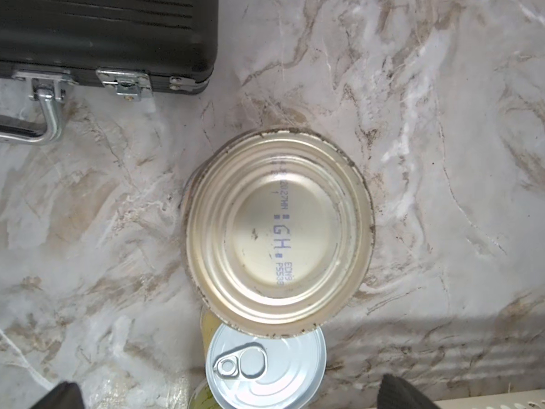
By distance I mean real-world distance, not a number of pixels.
Query: Point x=248, y=250 to point x=217, y=390, how far?
Result: 10.4 centimeters
Query: How long would a straight line from point x=498, y=37 to point x=339, y=354 be?
Result: 27.8 centimeters
Query: Along the viewing direction, how far away is point x=498, y=37?
Result: 28.9 centimeters
